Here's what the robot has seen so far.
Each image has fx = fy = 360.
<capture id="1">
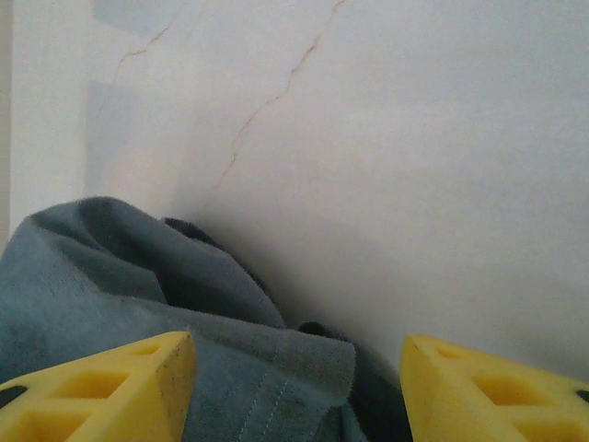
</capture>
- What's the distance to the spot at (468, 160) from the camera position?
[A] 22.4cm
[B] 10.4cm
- B
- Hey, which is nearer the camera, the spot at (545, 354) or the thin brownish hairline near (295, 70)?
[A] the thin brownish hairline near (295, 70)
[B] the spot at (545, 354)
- B
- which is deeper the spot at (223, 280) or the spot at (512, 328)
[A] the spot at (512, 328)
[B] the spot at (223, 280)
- B
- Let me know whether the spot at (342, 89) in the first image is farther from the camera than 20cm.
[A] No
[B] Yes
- A
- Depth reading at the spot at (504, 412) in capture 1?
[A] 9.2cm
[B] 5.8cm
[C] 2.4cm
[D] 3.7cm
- B
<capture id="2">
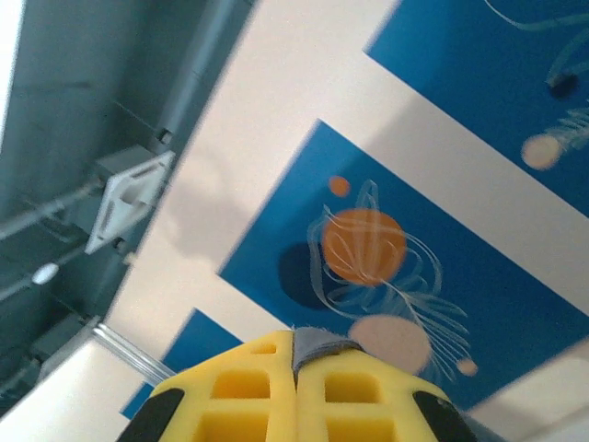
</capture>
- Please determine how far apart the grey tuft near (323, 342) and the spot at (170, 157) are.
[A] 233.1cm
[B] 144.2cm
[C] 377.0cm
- C
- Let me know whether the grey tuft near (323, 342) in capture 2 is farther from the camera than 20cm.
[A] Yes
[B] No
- B
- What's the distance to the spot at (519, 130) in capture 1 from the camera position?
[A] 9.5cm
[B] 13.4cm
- A
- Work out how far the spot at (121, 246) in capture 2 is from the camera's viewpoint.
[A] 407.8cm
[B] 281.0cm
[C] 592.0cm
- A
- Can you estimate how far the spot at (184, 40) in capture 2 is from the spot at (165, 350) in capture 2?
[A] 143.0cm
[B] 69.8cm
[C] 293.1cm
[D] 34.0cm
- C
